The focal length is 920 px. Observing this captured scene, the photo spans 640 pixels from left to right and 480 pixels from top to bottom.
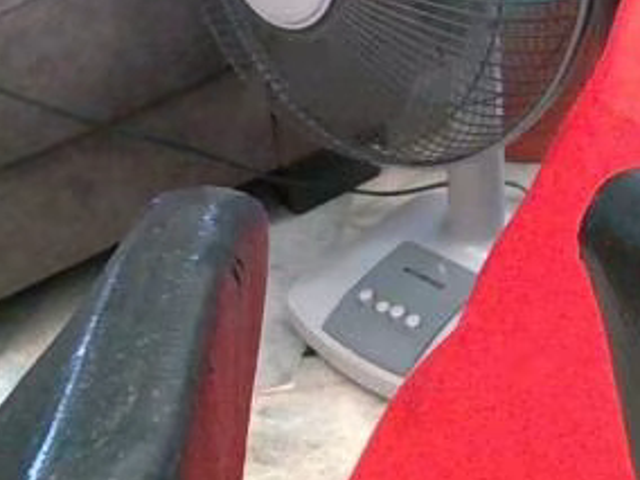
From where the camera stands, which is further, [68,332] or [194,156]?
[194,156]

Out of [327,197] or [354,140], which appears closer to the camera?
[354,140]

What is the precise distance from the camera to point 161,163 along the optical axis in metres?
0.827

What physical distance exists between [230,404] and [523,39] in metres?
0.484

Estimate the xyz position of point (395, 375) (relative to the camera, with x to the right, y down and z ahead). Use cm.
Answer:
(6.2, 10.9, 75.3)

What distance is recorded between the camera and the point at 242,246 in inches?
3.48

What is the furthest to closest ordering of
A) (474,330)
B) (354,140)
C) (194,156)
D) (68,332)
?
1. (194,156)
2. (354,140)
3. (474,330)
4. (68,332)

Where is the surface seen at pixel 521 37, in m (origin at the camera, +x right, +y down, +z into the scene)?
(0.118, -0.119, 0.526)

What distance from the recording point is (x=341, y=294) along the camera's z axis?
82.9 cm

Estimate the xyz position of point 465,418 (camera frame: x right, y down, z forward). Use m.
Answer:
(0.058, 0.070, 0.368)

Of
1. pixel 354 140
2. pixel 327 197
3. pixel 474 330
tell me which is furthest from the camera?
pixel 327 197

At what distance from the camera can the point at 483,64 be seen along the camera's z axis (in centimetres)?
55.0

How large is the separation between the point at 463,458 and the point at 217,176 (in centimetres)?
55.3

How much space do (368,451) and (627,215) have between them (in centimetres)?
33.1

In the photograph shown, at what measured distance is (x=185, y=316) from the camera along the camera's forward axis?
0.071m

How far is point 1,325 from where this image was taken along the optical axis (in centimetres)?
90.6

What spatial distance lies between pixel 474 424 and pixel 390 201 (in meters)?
0.634

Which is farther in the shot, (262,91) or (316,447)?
(316,447)

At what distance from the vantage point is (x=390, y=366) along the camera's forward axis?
76.0 cm

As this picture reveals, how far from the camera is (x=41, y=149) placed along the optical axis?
74.3 cm

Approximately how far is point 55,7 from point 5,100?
79 millimetres

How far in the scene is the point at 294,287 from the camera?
0.868 meters

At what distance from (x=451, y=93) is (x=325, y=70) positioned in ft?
0.270
